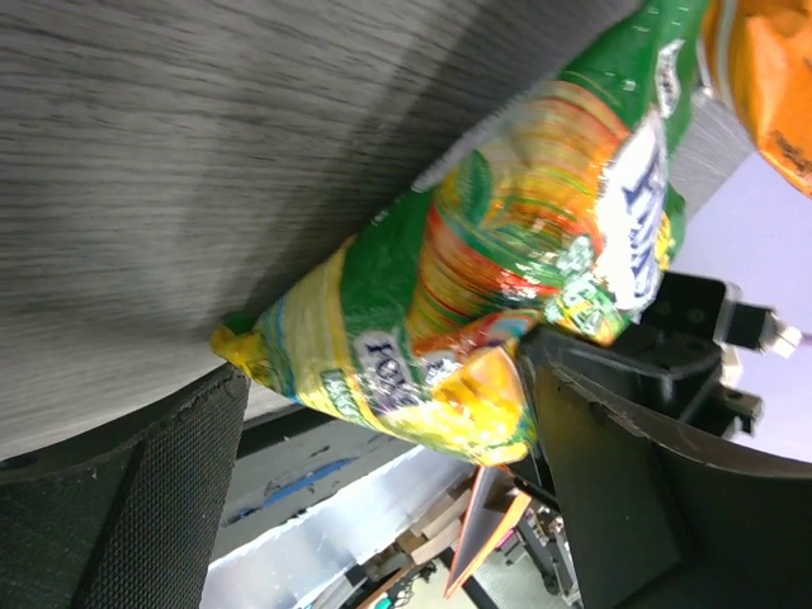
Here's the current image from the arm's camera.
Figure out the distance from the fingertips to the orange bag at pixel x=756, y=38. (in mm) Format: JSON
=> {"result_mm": 130}
